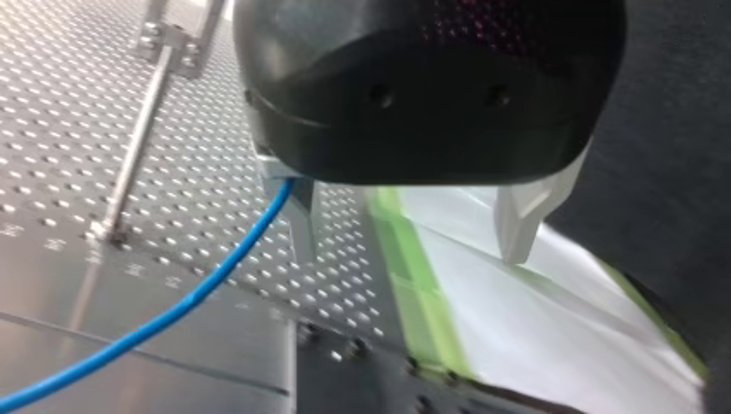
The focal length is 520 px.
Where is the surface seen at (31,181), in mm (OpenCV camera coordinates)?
(-192, -23, 297)

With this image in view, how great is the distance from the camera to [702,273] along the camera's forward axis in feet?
2.335

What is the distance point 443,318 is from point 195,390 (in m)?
0.215

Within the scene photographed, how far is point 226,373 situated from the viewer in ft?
0.835

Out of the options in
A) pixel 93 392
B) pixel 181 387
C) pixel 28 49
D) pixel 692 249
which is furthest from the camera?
pixel 692 249

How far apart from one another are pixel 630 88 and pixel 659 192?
0.521 feet

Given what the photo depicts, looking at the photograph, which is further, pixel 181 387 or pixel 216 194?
pixel 216 194

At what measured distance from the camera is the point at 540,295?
1.845 feet

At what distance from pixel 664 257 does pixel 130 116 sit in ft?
2.350

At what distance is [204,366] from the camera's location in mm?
251

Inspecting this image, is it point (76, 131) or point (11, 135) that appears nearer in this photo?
point (11, 135)

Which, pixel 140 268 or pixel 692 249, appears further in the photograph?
pixel 692 249

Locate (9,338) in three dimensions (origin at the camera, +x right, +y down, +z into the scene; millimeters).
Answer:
(-147, 47, 213)

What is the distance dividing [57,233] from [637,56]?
0.784 m

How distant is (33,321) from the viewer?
0.739ft

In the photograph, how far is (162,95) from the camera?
0.259 m

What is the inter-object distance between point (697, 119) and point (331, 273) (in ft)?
2.012

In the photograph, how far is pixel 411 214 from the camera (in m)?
0.552

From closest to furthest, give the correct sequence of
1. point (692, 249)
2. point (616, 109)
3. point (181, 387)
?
point (181, 387) → point (692, 249) → point (616, 109)

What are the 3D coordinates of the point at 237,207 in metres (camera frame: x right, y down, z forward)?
(-0.099, -0.011, 0.384)

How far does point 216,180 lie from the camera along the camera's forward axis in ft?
1.319

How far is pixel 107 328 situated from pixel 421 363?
187 millimetres

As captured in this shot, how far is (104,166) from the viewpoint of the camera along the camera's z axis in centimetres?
34.3
